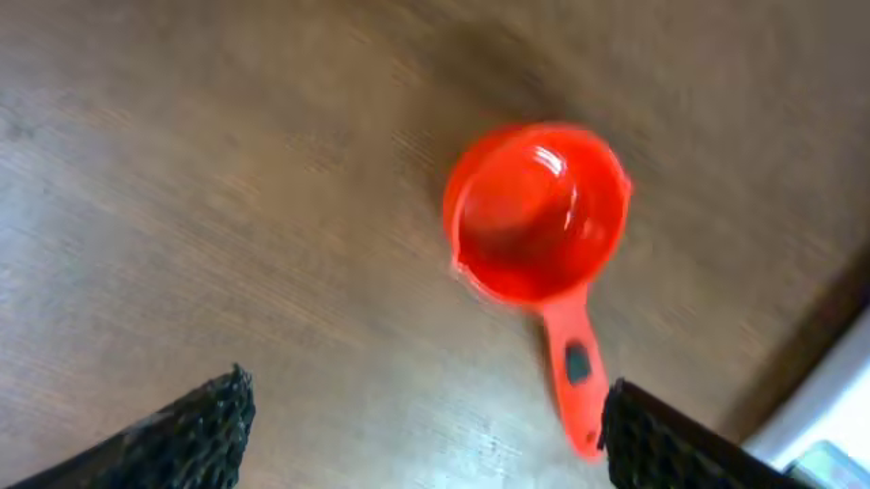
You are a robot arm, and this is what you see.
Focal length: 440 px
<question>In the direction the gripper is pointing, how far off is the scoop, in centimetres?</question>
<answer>~8.3 cm.</answer>
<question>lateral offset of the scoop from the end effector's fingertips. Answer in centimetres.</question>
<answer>Right by 3.8 cm.</answer>
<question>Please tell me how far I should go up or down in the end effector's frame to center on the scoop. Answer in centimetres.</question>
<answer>Up by 2.1 cm.</answer>
